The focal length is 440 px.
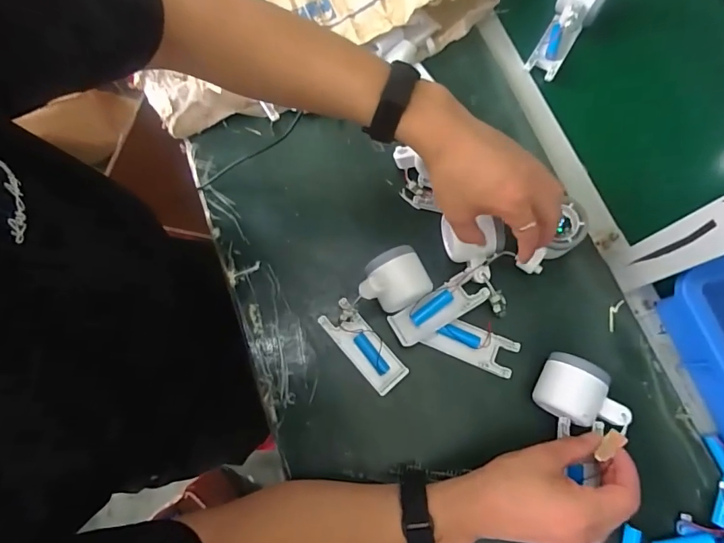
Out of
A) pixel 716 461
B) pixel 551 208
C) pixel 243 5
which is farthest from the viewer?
pixel 716 461

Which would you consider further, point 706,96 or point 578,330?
point 706,96

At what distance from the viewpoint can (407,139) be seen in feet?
1.193

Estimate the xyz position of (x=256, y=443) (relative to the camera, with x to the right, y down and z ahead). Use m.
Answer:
(-0.140, 0.228, 0.577)

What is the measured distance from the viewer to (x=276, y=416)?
1.496 feet

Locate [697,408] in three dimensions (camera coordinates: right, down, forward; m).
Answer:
(0.352, 0.144, 0.457)

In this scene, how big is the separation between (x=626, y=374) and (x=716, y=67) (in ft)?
1.672

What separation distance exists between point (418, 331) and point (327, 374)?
0.107 metres

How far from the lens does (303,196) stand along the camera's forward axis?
53.5cm

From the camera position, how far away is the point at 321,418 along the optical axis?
456 mm

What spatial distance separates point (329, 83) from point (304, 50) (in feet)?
0.100

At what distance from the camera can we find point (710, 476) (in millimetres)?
428

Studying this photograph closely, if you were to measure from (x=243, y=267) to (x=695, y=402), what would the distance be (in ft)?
1.668

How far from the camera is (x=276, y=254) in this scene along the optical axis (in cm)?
51.2

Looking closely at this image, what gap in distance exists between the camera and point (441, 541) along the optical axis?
1.191 feet

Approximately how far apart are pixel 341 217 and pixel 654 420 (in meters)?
0.403

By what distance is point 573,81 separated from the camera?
0.714 metres

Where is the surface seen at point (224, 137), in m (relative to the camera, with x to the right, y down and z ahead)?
(-0.177, -0.171, 0.558)

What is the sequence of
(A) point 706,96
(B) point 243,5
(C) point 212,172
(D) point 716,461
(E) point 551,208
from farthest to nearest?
(A) point 706,96 → (C) point 212,172 → (D) point 716,461 → (E) point 551,208 → (B) point 243,5

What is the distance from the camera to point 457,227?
401 millimetres

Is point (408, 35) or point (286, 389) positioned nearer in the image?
point (286, 389)

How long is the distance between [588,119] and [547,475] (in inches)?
24.33

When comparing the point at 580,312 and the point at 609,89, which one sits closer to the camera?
the point at 580,312
